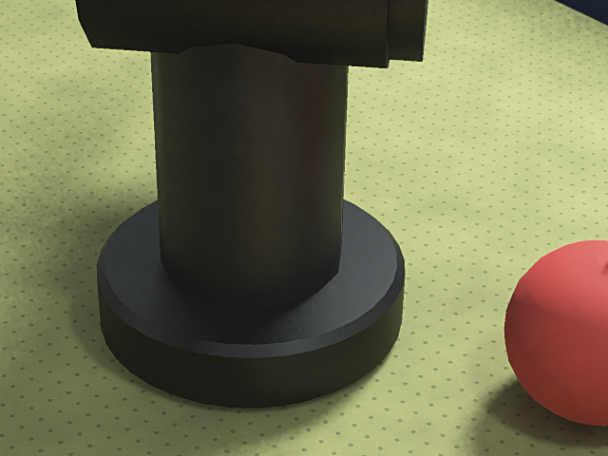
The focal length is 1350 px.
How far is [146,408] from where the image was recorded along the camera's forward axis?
1.939 feet

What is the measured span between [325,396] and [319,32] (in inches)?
6.80

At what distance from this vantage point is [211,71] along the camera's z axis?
1.758ft

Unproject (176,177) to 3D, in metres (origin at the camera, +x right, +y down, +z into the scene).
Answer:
(-0.054, -0.022, 0.575)

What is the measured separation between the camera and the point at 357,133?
0.802 m

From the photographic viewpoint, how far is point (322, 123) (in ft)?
1.835

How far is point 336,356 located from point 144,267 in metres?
0.101

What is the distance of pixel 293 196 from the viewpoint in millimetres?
569

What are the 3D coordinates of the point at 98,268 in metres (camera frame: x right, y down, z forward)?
(-0.094, 0.019, 0.624)

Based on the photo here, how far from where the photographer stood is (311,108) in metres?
0.552

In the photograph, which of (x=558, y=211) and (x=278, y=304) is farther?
(x=558, y=211)

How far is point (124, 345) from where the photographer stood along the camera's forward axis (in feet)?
1.969

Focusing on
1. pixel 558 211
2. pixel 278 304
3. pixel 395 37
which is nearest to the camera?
pixel 395 37

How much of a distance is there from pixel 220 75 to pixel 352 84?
0.329m

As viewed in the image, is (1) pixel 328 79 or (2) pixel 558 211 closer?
(1) pixel 328 79

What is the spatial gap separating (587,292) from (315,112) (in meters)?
0.133

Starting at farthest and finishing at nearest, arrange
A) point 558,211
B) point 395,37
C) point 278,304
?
point 558,211 > point 278,304 > point 395,37

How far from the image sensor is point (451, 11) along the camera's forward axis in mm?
954

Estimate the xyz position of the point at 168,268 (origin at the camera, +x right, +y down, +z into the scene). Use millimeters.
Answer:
(-61, 18, 610)

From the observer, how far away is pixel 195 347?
1.886ft

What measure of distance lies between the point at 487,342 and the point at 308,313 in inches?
3.76

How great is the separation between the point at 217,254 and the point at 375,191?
18.4cm
